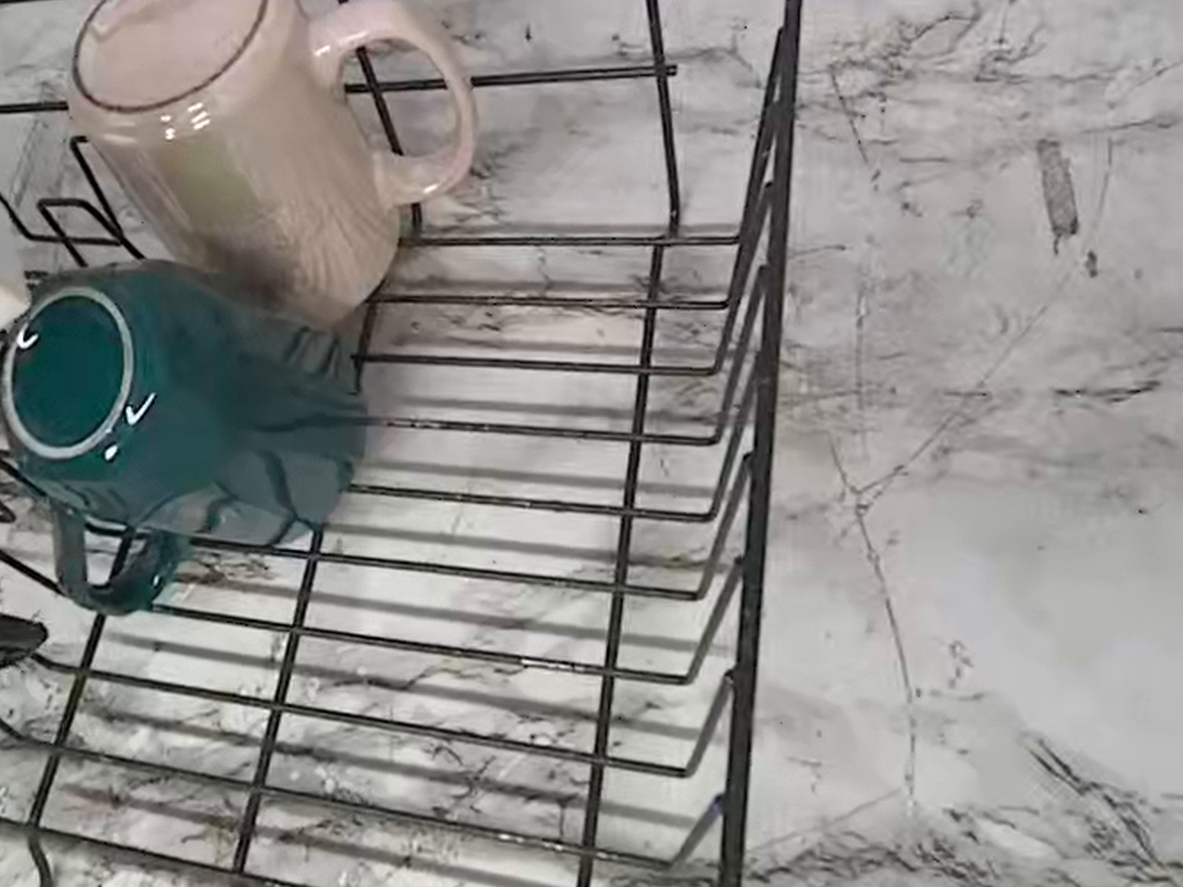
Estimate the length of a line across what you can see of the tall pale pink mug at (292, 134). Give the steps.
Actual span ≈ 13.6 cm
Endpoints: (81, 29), (422, 199)
Span in the image = √((422 − 81)² + (199 − 29)²) = 381 px
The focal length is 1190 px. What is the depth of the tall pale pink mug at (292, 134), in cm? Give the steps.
Distance = focal length × actual span / span in the image = 1190 × 13.6 / 381 = 42.5 cm
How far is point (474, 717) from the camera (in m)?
0.406
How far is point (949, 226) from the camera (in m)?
0.438
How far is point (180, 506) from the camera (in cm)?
36.1
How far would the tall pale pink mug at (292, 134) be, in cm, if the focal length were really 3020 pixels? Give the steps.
Distance = focal length × actual span / span in the image = 3020 × 13.6 / 381 = 107.8 cm
